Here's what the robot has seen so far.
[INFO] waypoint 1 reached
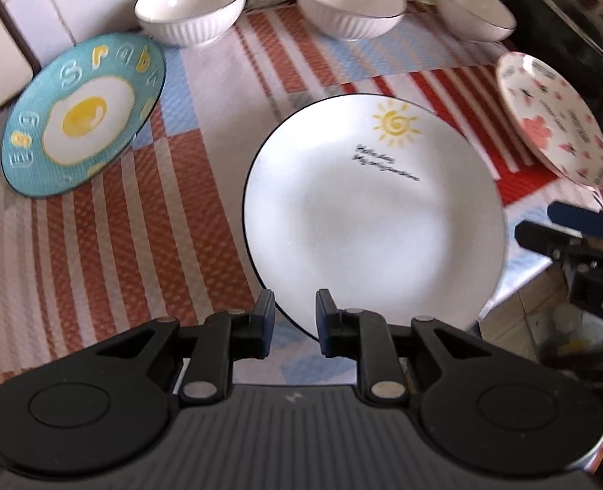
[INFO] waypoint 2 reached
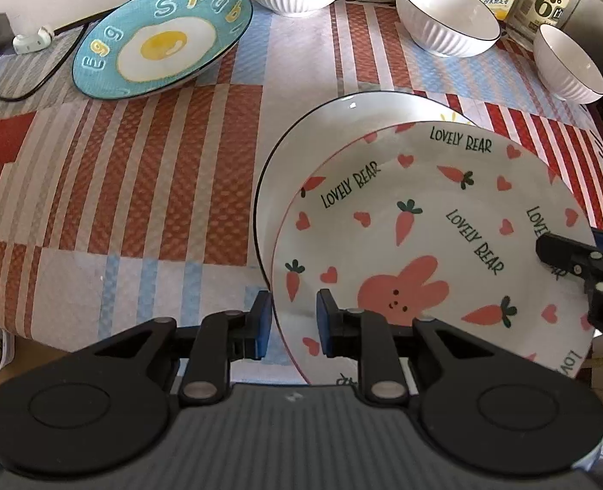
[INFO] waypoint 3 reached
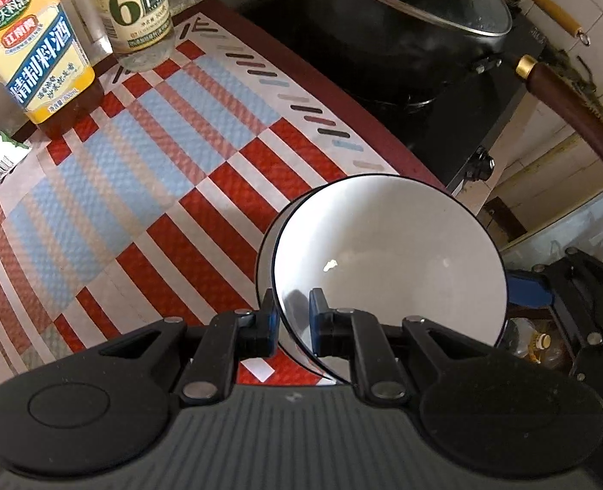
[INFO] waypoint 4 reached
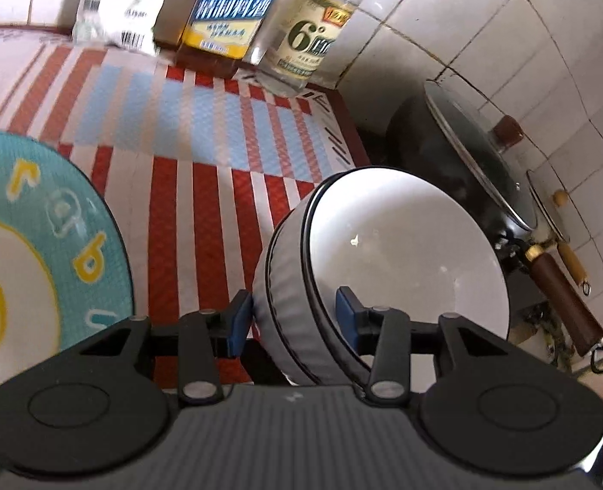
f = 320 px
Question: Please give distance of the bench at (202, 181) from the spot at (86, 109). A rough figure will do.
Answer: 124 millimeters.

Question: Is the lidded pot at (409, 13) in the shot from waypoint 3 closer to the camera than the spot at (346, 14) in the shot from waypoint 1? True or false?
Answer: True.

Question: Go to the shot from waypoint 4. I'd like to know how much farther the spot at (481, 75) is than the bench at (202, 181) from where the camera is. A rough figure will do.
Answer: 211 millimeters.

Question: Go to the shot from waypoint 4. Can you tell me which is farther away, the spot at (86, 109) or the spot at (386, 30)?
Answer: The spot at (386, 30).

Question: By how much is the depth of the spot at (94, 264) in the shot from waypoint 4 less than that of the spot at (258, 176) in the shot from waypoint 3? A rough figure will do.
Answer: 113 millimeters.

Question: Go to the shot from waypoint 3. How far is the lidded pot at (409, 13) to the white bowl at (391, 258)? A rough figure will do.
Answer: 185 millimeters.

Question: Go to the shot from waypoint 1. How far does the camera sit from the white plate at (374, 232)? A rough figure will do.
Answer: 241 millimeters.

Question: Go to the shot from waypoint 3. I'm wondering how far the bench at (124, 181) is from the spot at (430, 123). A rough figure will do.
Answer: 334 millimeters.

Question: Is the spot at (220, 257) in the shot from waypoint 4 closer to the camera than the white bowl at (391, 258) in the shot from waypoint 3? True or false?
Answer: False.

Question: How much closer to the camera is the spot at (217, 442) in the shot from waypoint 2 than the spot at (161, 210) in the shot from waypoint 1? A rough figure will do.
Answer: 188 millimeters.

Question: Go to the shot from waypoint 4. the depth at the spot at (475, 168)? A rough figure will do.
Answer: 284 millimeters.

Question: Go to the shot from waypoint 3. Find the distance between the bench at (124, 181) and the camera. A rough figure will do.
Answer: 229 millimeters.

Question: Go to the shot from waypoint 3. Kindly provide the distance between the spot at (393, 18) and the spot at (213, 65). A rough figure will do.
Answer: 172 millimeters.

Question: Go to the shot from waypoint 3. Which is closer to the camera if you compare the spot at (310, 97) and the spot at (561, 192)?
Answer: The spot at (310, 97).

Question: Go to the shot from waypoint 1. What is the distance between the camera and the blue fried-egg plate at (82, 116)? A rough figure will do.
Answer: 246 millimeters.

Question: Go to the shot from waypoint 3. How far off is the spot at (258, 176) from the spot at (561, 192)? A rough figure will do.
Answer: 1033 millimeters.

